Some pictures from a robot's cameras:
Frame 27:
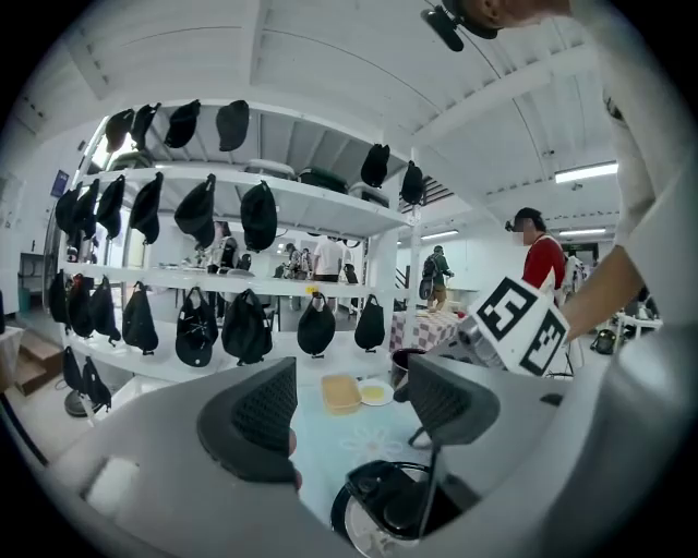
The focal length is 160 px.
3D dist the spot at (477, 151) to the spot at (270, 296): 304.4 centimeters
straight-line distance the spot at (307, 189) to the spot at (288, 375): 72.4 centimeters
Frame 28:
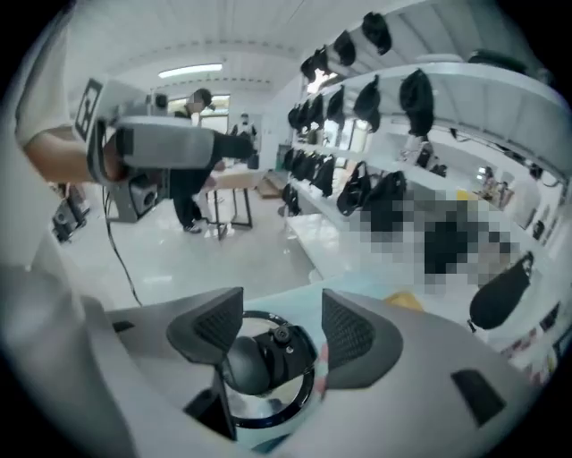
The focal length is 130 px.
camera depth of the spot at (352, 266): 107.4 centimeters
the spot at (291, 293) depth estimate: 36.7 centimeters
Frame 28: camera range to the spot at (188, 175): 13.7 centimeters
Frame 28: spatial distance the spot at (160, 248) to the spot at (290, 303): 165.0 centimeters
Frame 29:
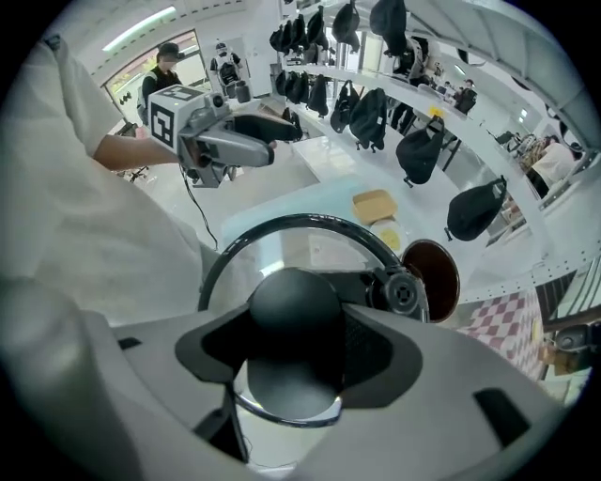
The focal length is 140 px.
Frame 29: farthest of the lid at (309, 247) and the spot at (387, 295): The lid at (309, 247)
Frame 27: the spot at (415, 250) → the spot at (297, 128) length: 97.6 centimeters
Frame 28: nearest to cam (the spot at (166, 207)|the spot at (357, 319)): The spot at (357, 319)
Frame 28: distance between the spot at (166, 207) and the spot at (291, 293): 267.3 centimeters
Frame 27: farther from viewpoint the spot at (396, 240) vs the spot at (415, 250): The spot at (396, 240)
